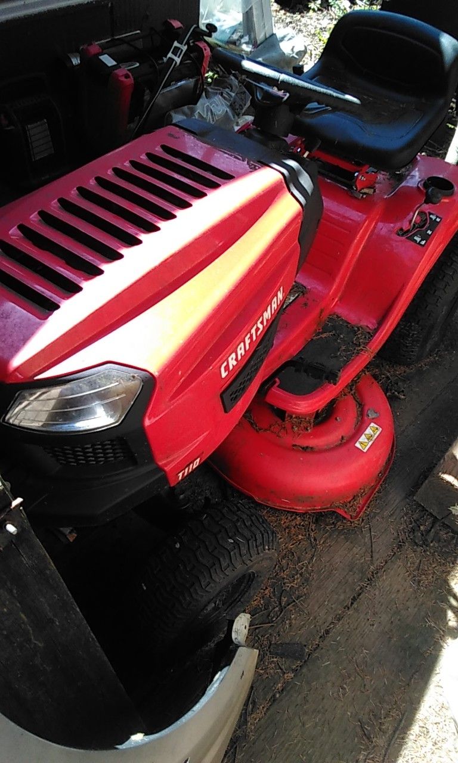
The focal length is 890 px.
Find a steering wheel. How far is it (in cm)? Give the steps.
Location: (286, 81)
Edges: (213, 54), (358, 108)
Apparent size = sqrt((358 - 213)^2 + (108 - 54)^2) = 155 px
Physical size ≈ 31.8 cm
Depth = focal length * physical size / apparent size = 890 * 31.8 / 155 = 182.6 cm
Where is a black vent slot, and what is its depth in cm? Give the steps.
Location: (248, 370)
Edges: (224, 411), (278, 316)
Apparent size = sqrt((278 - 224)^2 + (411 - 316)^2) = 109 px
Physical size ≈ 21.7 cm
Depth = focal length * physical size / apparent size = 890 * 21.7 / 109 = 177.2 cm
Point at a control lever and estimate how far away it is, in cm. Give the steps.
Location: (172, 65)
Edges: (132, 136), (207, 24)
Apparent size = sqrt((207 - 132)^2 + (136 - 24)^2) = 135 px
Physical size ≈ 34.0 cm
Depth = focal length * physical size / apparent size = 890 * 34.0 / 135 = 224.1 cm
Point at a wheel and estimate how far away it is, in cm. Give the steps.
Location: (204, 575)
Edges: (148, 639), (259, 514)
Apparent size = sqrt((259 - 148)^2 + (639 - 514)^2) = 167 px
Physical size ≈ 35.8 cm
Depth = focal length * physical size / apparent size = 890 * 35.8 / 167 = 190.8 cm
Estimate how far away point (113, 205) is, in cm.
167.8
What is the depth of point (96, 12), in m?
2.821
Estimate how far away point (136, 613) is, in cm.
189.0
